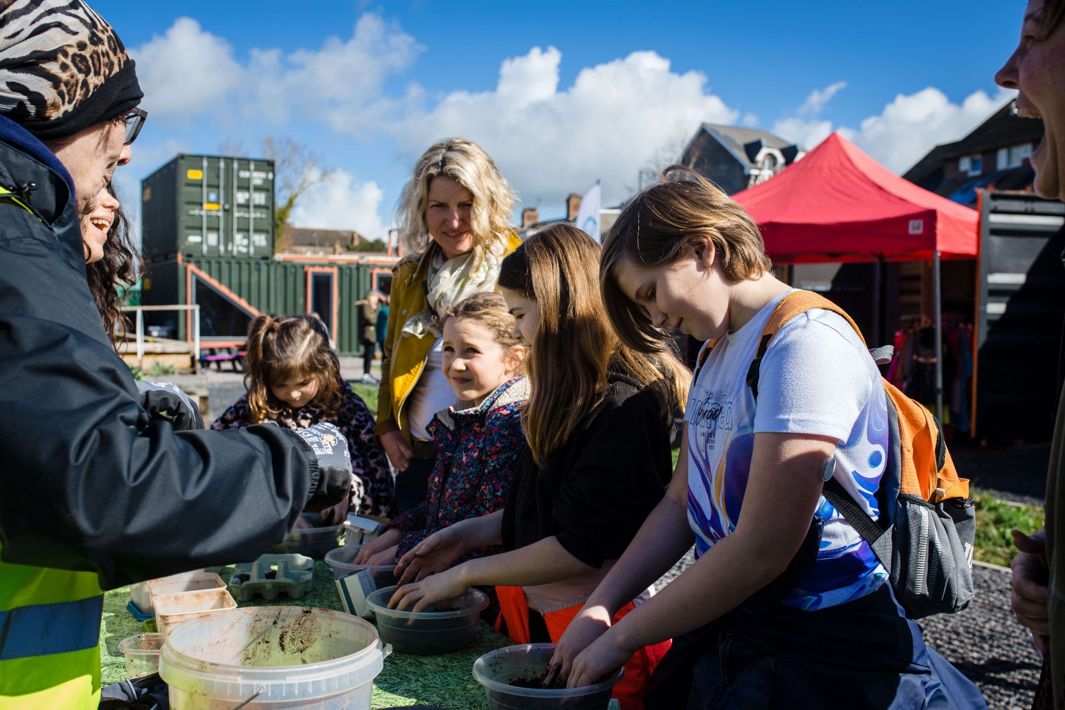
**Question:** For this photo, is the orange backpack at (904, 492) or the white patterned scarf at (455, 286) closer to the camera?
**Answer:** The orange backpack

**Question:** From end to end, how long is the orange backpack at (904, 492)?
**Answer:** About 0.54 metres

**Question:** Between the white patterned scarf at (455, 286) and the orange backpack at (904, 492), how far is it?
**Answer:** About 1.50 metres

